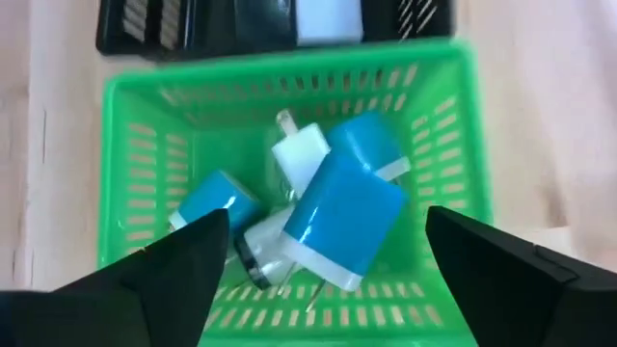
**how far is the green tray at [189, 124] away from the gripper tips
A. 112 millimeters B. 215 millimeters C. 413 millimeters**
A.

